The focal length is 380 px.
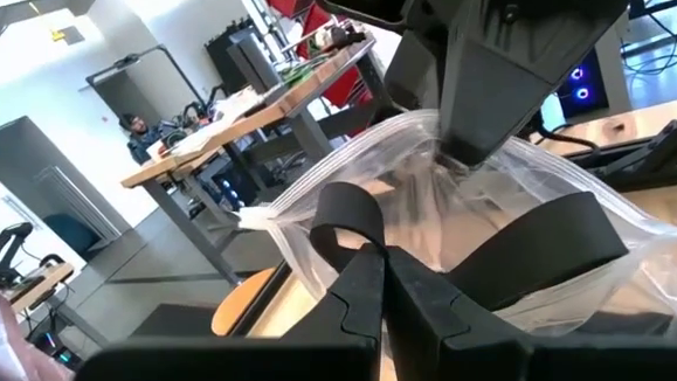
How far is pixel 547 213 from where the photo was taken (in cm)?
10.3

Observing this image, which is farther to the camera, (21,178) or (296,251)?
(21,178)

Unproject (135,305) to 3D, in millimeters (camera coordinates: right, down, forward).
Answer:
(-1829, 1039, 3415)

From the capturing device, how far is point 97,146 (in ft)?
17.972

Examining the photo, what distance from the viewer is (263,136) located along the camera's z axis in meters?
2.486

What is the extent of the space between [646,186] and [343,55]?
4.231 feet

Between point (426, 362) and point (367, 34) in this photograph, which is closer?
point (426, 362)

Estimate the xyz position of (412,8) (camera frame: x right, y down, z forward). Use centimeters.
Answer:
(3.1, -7.5, 15.7)

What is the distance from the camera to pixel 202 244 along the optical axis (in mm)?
2248

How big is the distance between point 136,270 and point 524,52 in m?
4.892

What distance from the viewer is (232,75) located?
5.170 metres

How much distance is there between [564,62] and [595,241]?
0.163 ft

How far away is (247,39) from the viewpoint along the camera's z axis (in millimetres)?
1401

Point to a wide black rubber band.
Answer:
(347, 219)

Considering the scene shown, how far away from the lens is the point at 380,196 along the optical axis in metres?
0.119

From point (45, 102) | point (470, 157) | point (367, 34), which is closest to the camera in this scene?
point (470, 157)

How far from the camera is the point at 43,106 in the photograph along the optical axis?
200.63 inches
